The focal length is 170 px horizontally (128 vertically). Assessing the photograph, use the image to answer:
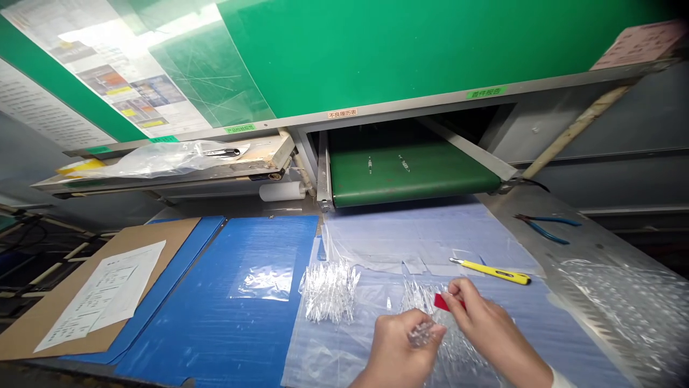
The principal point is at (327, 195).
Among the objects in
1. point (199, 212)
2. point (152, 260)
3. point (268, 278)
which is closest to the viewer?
point (268, 278)

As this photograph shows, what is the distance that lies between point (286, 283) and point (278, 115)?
0.698 m

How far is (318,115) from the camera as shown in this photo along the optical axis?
0.405 m

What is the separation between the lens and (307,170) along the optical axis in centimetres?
60.7

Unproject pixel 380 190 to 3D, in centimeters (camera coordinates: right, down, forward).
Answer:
(14.5, -2.0, 46.5)

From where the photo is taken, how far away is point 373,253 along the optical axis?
44.7 centimetres

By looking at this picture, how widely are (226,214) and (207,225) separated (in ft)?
0.275

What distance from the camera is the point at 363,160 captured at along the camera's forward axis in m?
0.589

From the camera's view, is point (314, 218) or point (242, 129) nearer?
point (242, 129)

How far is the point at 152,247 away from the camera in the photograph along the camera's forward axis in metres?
0.616

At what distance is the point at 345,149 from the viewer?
0.683 metres

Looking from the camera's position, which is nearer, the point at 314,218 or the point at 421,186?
the point at 421,186

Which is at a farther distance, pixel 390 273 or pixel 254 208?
pixel 254 208

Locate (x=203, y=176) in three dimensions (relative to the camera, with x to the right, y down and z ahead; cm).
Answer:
(-30.8, -6.4, 42.1)

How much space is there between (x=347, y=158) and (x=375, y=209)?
265 mm

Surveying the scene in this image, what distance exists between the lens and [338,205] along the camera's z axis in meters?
0.486

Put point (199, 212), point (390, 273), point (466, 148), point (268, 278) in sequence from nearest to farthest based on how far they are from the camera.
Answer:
1. point (390, 273)
2. point (268, 278)
3. point (466, 148)
4. point (199, 212)

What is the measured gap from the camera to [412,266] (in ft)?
1.334

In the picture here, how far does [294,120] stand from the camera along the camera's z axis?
419 mm

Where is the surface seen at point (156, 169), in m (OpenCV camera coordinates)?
(-0.387, -0.080, 0.382)

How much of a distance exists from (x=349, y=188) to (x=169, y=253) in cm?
68.2

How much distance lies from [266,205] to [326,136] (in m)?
0.511

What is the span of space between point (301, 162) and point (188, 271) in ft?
1.862
